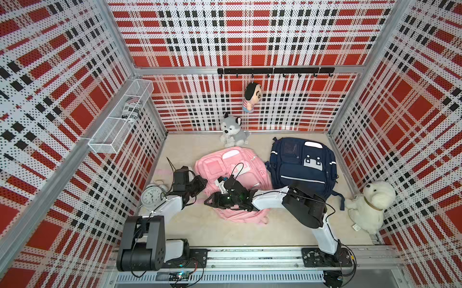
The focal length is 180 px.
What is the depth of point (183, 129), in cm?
127.8
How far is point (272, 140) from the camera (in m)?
1.194
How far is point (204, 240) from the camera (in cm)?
80.9
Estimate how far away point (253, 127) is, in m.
1.285
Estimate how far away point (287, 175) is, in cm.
95.5
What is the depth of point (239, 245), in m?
0.780
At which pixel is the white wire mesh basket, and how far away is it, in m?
(110, 138), 0.695 m
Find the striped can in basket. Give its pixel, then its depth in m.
(131, 110), 0.746 m
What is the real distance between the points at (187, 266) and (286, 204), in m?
0.525
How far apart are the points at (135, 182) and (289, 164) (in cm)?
85.4
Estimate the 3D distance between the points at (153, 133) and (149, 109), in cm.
15.6
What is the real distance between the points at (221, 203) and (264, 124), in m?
0.690
